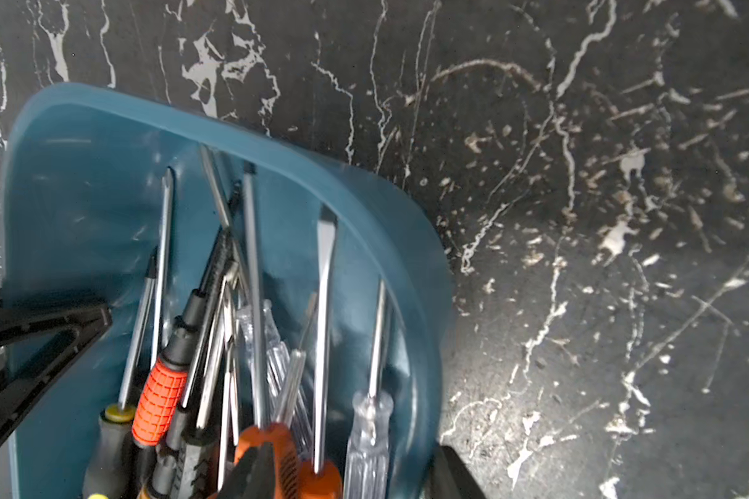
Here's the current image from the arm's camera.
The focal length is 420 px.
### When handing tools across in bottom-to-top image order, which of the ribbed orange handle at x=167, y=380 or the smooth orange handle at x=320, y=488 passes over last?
the ribbed orange handle

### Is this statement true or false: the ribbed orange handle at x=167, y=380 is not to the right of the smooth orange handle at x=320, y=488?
true

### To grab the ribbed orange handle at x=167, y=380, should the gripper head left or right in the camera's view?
left

